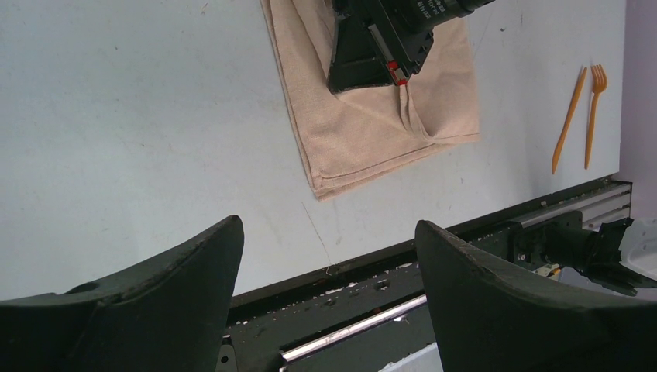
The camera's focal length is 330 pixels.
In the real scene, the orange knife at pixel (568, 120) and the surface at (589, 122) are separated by 7.4 centimetres, point to point.
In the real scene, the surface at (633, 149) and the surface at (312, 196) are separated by 72.5 centimetres, point to point.
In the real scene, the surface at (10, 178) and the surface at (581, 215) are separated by 75.4 centimetres, point to point.
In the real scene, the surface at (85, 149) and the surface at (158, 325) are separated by 21.9 centimetres, point to point.
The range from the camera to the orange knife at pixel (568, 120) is 54.4 centimetres.
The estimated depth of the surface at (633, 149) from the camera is 67.2 centimetres.
